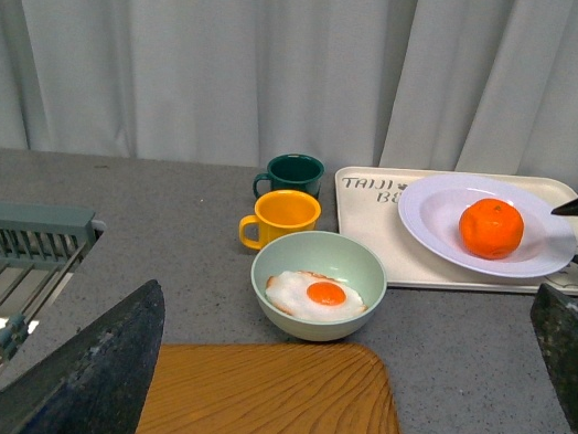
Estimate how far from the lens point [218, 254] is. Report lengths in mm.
541 millimetres.
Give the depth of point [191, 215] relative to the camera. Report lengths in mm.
609 millimetres.
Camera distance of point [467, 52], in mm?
607 millimetres.
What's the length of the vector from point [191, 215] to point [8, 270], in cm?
26.2 centimetres.
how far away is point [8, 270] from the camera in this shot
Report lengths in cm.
61.2 centimetres.
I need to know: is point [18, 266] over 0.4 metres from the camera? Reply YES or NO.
YES.
